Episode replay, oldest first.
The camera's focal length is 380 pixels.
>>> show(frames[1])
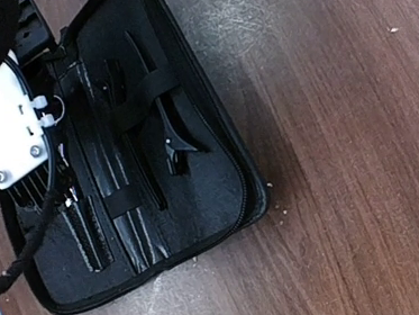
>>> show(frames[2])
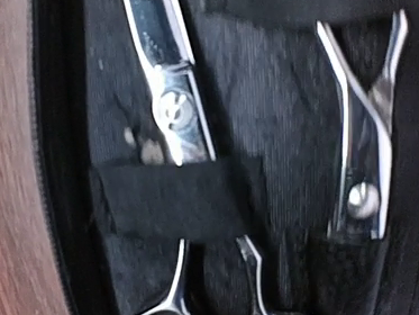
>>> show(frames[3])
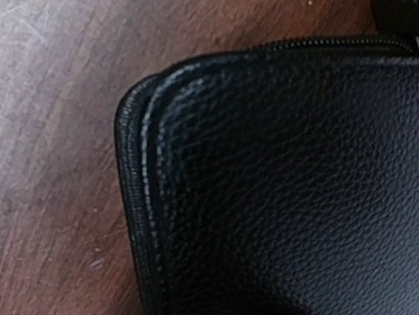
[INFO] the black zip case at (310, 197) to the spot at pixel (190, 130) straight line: 3.3cm
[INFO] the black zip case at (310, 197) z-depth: 8.6cm
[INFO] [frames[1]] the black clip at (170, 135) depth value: 24.5cm
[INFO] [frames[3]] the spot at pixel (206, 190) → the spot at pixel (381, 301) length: 6.6cm
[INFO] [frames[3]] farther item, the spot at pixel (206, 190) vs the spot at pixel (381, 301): the spot at pixel (381, 301)
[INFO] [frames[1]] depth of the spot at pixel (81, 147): 29.3cm
